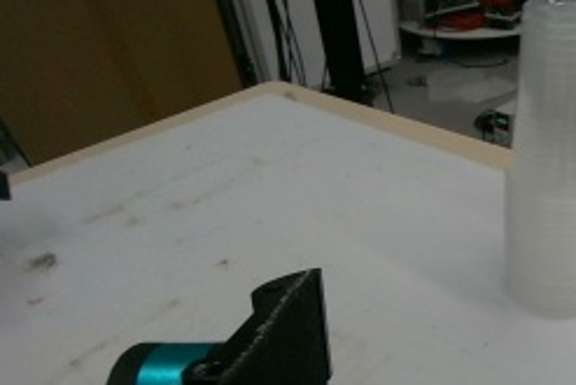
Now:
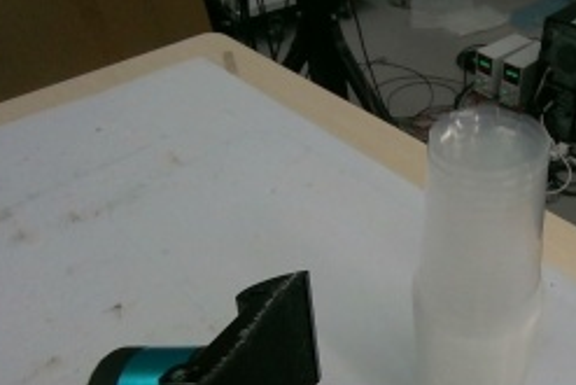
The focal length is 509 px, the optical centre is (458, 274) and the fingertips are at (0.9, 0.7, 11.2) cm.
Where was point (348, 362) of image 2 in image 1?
[439, 285]
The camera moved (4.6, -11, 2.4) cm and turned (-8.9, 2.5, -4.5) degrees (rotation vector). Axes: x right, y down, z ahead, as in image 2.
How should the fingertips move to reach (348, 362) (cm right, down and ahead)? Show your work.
In image 1: (439, 285)
Lens distortion: small
Without the rotation = (439, 285) rotated by (8.9, -2.5, 4.5) degrees = (419, 203)
Disparity in y = 203 - 362 = -159 px
Pixels from centre = 203 - 274 = -71 px
Depth = (focal length * move down - pixels from centre * move ahead) / disparity = (509 * (-11) - (-71) * 2.4) / (-159) = (-5599 - (-170.4)) / (-159) = -5428.6 / (-159) = 34.1 cm
Right of the camera = (x - centre x) * depth / focal length = (348 - 458) * 34.1 / 509 = -7.4 cm
Down from the camera = (y - centre y) * depth / focal length = (362 - 274) * 34.1 / 509 = 5.9 cm
From the fingertips = (right, down, depth) - fingertips = (-7.4, 5.9, 34.1) - (0.9, 0.7, 11.2) = (-8.3, 5.2, 22.9) cm
Would closing now pinch that exact spot? no
